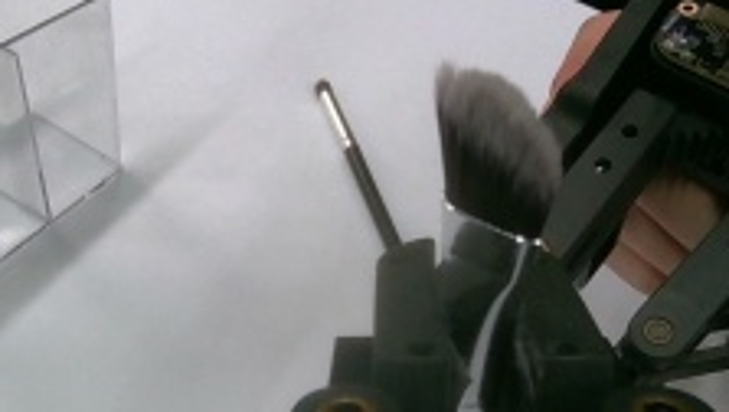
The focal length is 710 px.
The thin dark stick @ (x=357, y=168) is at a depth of 331 mm.
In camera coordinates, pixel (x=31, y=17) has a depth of 267 mm.
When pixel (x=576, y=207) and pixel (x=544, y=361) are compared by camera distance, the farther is pixel (x=576, y=207).
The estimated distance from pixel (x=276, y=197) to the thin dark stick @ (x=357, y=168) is 42 mm.
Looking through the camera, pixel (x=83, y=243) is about 277 mm away.
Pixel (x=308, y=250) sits 298 mm from the camera.
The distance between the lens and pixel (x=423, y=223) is 322 mm.
